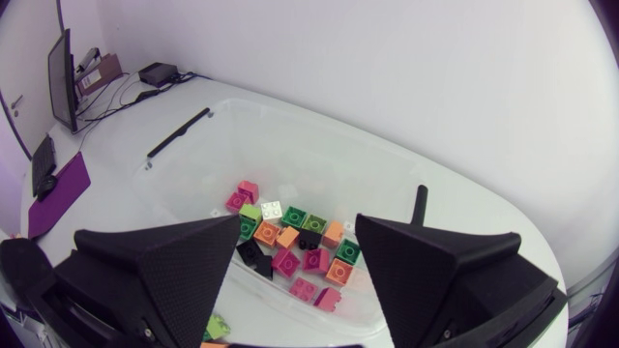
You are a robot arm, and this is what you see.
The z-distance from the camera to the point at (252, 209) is 33.6 cm.
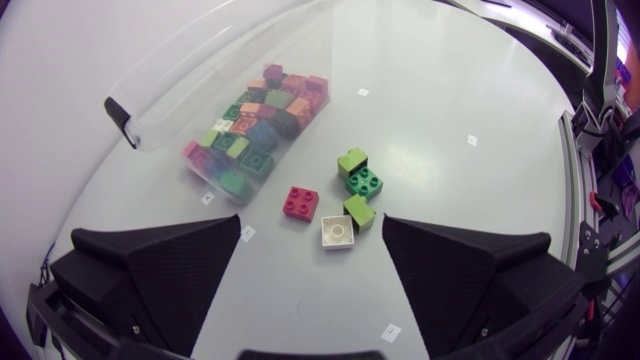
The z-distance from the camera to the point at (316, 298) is 20.5 cm.
